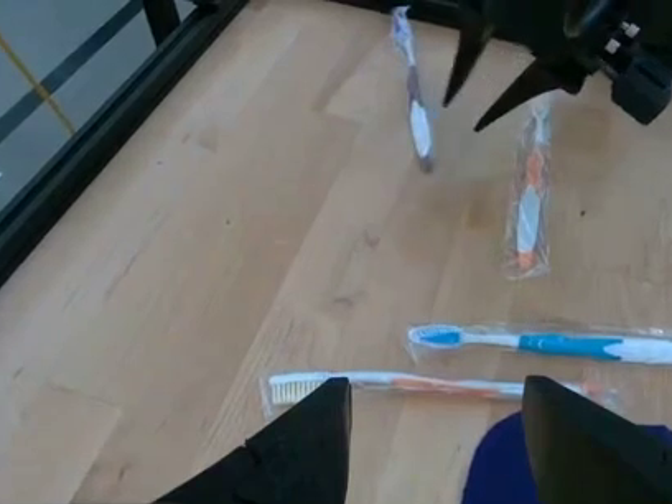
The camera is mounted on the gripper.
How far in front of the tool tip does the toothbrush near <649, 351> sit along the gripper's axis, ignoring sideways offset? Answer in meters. About 0.187 meters.
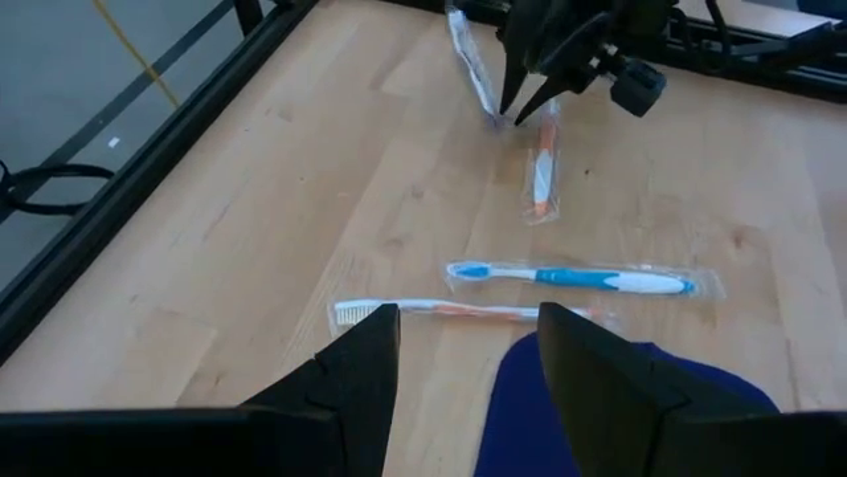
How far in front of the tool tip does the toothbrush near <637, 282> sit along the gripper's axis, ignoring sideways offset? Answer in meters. About 0.187 meters.
